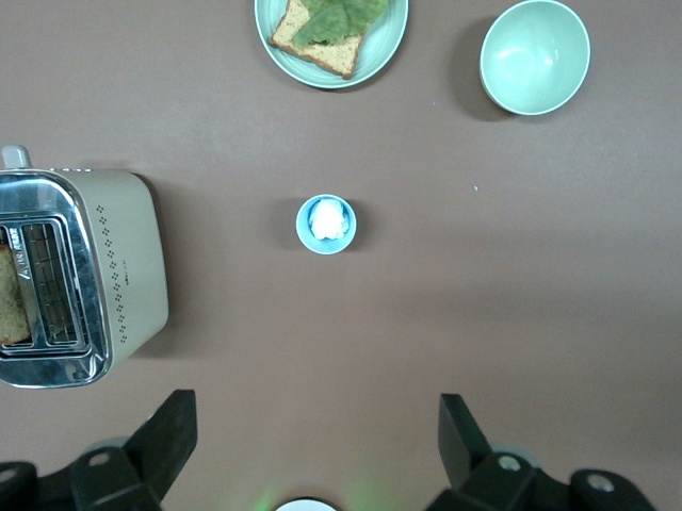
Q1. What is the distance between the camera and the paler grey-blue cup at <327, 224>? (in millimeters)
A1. 570 mm

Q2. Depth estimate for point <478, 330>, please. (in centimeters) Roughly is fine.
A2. 64 cm

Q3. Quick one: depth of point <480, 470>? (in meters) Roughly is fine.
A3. 0.11 m

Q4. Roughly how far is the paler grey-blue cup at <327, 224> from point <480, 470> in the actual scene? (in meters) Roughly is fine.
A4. 0.48 m

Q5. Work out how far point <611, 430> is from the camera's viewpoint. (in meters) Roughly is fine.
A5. 0.67 m

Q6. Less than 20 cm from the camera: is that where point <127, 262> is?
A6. no

